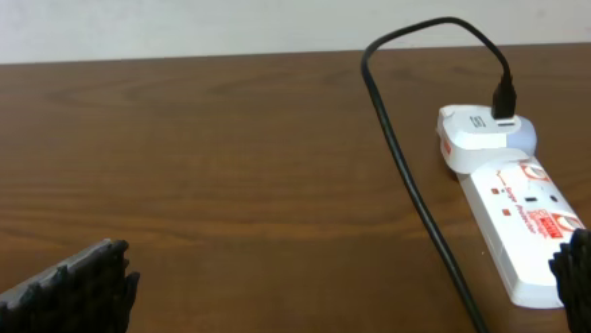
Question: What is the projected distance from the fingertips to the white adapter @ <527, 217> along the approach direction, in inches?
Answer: It's 6.8 inches.

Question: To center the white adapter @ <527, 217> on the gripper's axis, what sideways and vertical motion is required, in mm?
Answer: To center the white adapter @ <527, 217> on the tool axis, the gripper moves 133 millimeters to the right and 115 millimeters down.

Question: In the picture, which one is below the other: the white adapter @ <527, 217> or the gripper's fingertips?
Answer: In the picture, the gripper's fingertips are below the white adapter @ <527, 217>.

